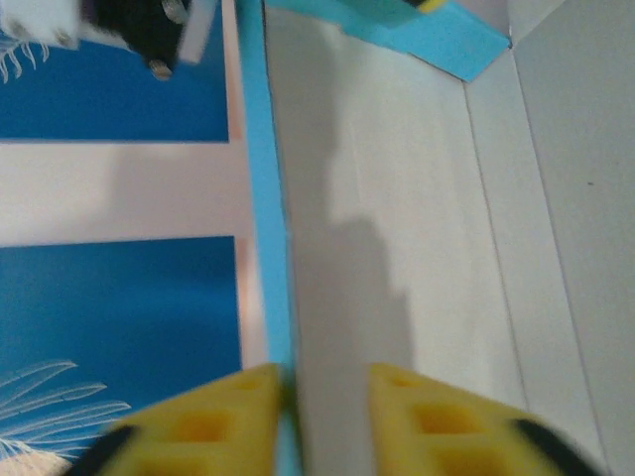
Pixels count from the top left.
1. Nearer to camera: the spot at pixel x=240, y=260, or the spot at pixel x=500, y=436? Tell me briefly.
That's the spot at pixel x=500, y=436.
2. I want to know how far the spot at pixel x=231, y=32 is from the camera. (in metres) A rough figure will do. Tell me briefly.
The spot at pixel x=231, y=32 sits about 0.55 m away.
3. Find the distance between the spot at pixel x=12, y=353 and the spot at pixel x=240, y=260. (in metres) A rough figure will do. Tell me briefly.
My estimate is 0.26 m.
4. Could you work out the distance between the spot at pixel x=190, y=212 and the spot at pixel x=206, y=427 in metres? A rough figure will do. Tell me briefly.
That's roughly 0.44 m.
5. Say the depth of the spot at pixel x=20, y=253. (in metres) A rough figure will do. Tell me briefly.
Roughly 0.43 m from the viewpoint.
6. Tell me how far into the scene the spot at pixel x=12, y=353 sits, measured from the camera. (in metres) A rough figure will do. Tell me briefly.
Roughly 0.41 m from the viewpoint.
7. Which is further into the scene, the spot at pixel x=190, y=212 or the spot at pixel x=206, y=427? Tell me briefly.
Probably the spot at pixel x=190, y=212.
8. How far apart are the spot at pixel x=20, y=253 and the spot at pixel x=231, y=32 in real space, point to point in metres? A rough figure will do. Tell me briefly.
Roughly 0.39 m in a straight line.
